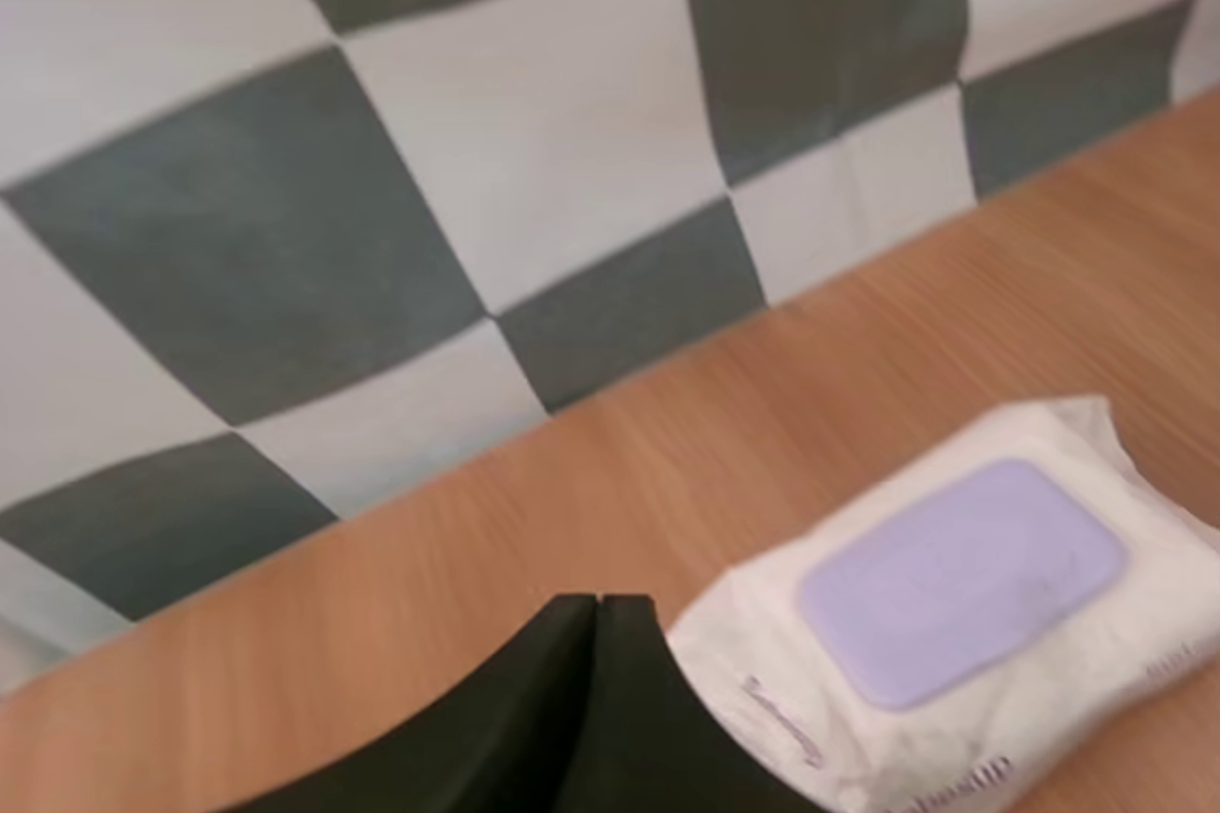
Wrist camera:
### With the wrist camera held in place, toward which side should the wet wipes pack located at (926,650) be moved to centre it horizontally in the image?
left

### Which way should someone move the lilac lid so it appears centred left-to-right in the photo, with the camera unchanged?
left

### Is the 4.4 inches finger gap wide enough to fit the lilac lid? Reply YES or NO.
YES

